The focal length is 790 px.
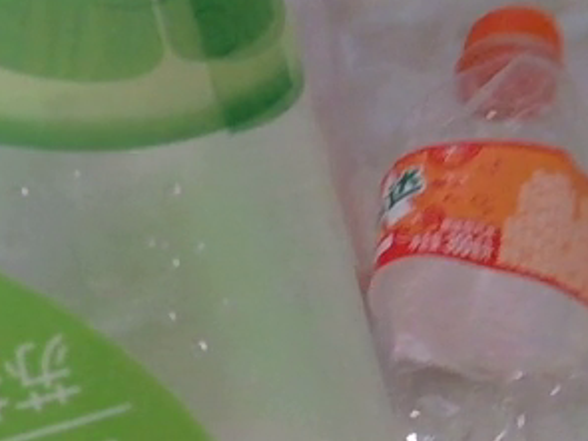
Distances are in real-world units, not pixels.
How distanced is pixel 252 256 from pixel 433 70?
0.258 metres

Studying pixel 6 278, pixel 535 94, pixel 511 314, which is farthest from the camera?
pixel 535 94

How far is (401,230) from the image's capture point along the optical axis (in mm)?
209

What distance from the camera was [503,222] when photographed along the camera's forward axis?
0.665 ft

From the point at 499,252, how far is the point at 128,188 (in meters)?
0.155

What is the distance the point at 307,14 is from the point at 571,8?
0.100 metres

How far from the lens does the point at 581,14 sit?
300 millimetres

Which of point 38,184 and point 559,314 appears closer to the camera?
point 38,184

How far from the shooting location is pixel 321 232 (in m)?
0.065

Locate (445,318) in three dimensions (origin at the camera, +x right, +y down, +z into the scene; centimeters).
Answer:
(3.5, 2.4, 19.4)

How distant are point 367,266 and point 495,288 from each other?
7.6 centimetres

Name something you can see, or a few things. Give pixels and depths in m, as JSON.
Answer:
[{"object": "orange-label bottle", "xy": [485, 268], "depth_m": 0.196}]

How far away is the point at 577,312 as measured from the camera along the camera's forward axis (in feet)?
0.652

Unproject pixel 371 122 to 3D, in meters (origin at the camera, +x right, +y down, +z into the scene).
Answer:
(0.027, -0.035, 0.300)

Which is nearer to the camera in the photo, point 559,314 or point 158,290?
point 158,290

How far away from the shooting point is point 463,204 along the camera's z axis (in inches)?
8.14

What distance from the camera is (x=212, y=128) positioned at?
2.30 inches

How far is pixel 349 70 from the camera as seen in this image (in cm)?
31.7
